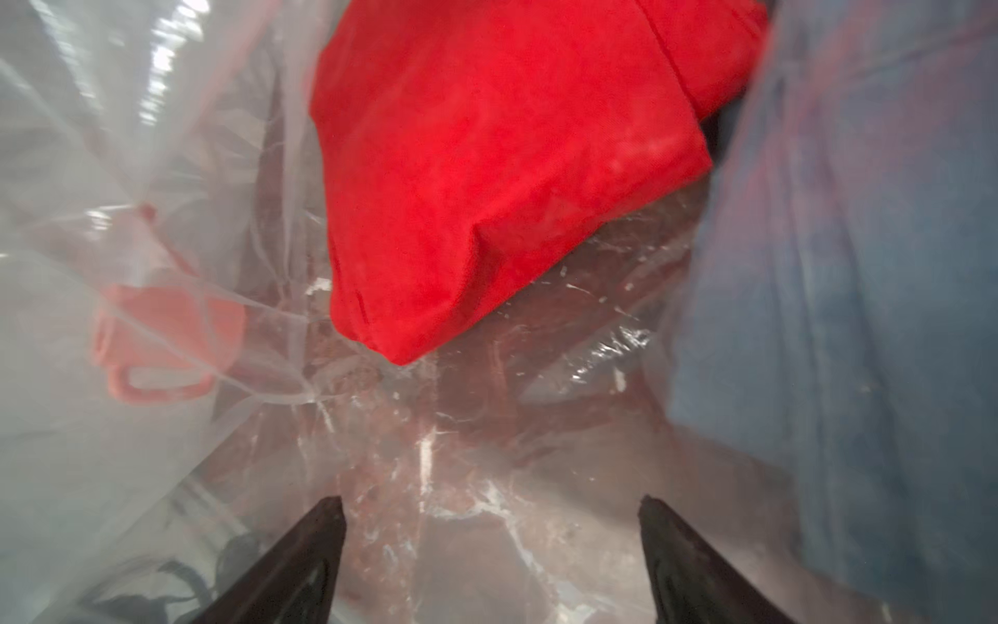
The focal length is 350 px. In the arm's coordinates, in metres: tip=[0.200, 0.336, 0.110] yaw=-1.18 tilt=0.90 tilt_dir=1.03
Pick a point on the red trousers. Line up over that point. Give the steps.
Red trousers: pixel (485, 161)
Spot straight below the gripper: (609, 462)
Offset right in the picture ~ -0.030 m
Offset up in the picture ~ 0.130 m
Picture right, in the arm's axes = (cos(yaw), sin(yaw)) = (cos(-1.18), sin(-1.18)) = (0.381, -0.925)
Picture up, in the arm's axes = (-sin(yaw), cos(yaw)) = (0.925, 0.381)
Move = offset right * picture right + offset up * picture up = -0.030 * (0.381, -0.925) + 0.130 * (0.925, 0.381) = (0.109, 0.077) m
Goal = tip + move = (0.200, 0.336) + (0.109, 0.077) = (0.309, 0.413) m
Length of the move = sqrt(0.109**2 + 0.077**2) = 0.133 m
Lined up before the move (within 0.02 m)? 0.133 >= 0.02, so no
